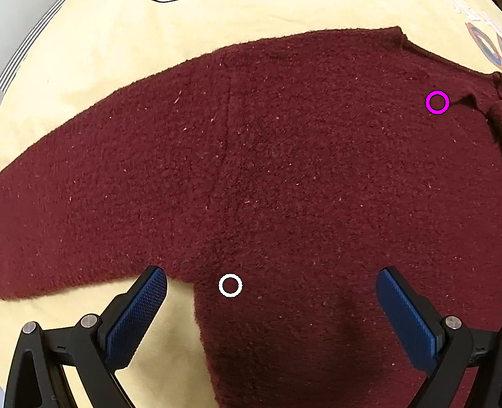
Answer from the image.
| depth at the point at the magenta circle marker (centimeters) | 16 |
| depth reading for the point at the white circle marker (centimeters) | 15 |
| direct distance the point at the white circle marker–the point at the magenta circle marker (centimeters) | 23 |
